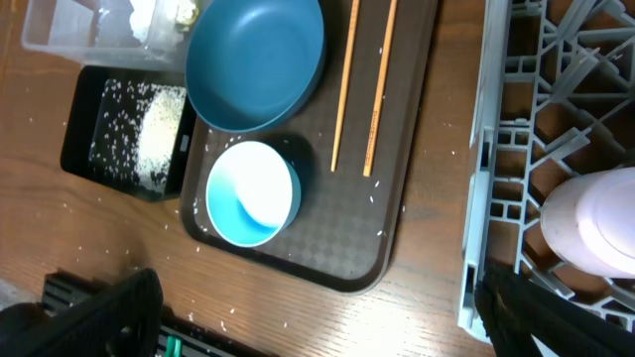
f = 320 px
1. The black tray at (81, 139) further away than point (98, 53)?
Yes
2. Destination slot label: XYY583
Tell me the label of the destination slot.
The destination slot is labelled XYY583.
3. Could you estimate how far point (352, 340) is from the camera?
Around 13.7 inches
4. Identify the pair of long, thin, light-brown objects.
They look like a pair of wooden chopsticks.
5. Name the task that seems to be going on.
Sorting or putting away dishes
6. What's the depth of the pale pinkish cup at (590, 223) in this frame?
Around 6.8 inches
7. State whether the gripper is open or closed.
The gripper is open.
